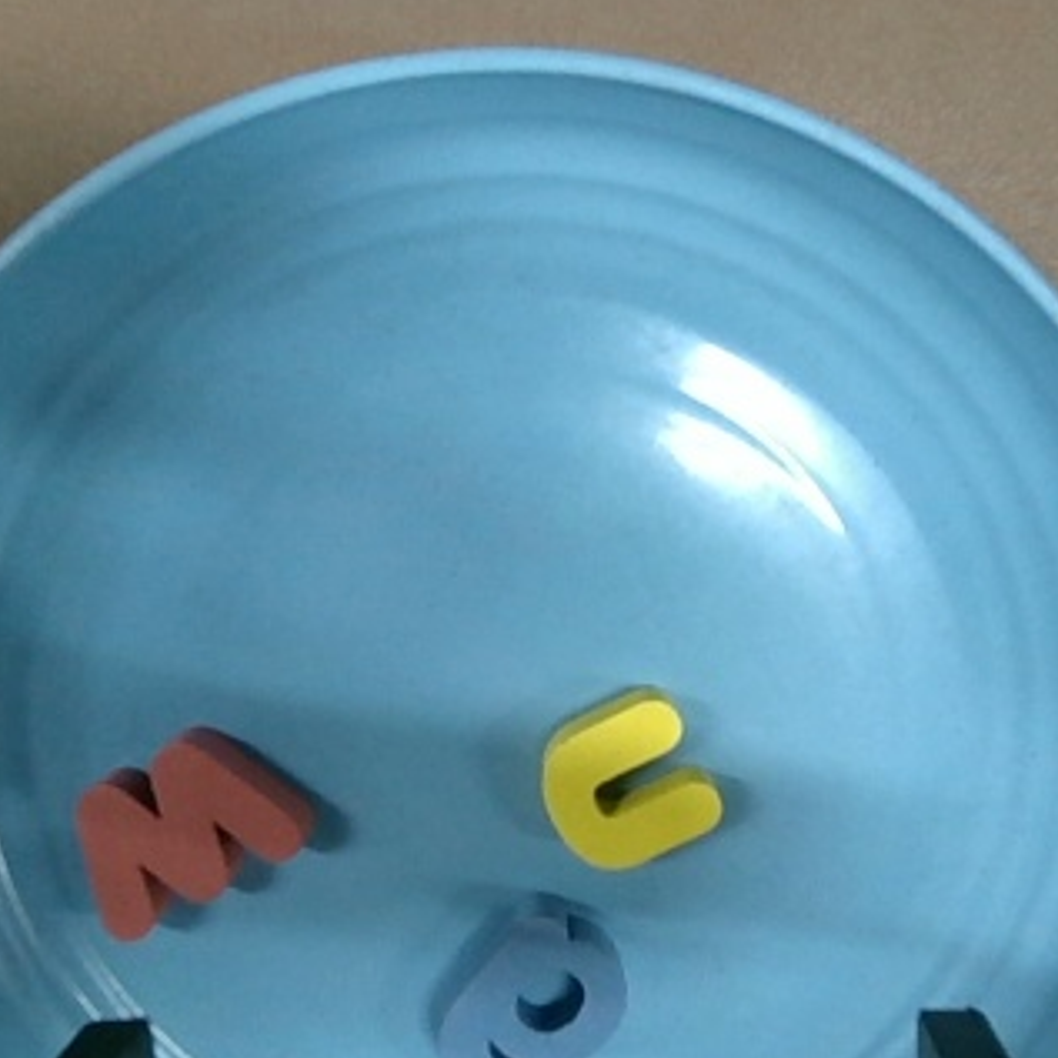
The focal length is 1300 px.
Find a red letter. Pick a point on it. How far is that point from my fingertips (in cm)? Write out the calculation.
Where the fingertips would meet: pixel (539, 1029), depth ~ 16.4 cm
Red letter: pixel (191, 829), depth ~ 19.2 cm
Forward = object depth - fingertip depth = 19.2 - 16.4 = 2.8 cm
Right of the fingertips ~ -5.4 cm
Down from the fingertips ~ -1.9 cm
Straight-line distance = sqrt(forward**2 + right**2 + down**2) = sqrt(2.8**2 + (-5.4)**2 + (-1.9)**2) = 6.4 cm
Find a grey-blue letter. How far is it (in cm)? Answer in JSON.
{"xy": [525, 999], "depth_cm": 20.4}
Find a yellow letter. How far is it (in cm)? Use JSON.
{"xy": [579, 792], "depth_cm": 19.3}
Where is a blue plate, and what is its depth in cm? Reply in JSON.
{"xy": [952, 455], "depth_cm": 18.9}
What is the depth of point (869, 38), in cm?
18.6
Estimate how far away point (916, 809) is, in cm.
20.2
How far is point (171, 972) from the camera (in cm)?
20.1
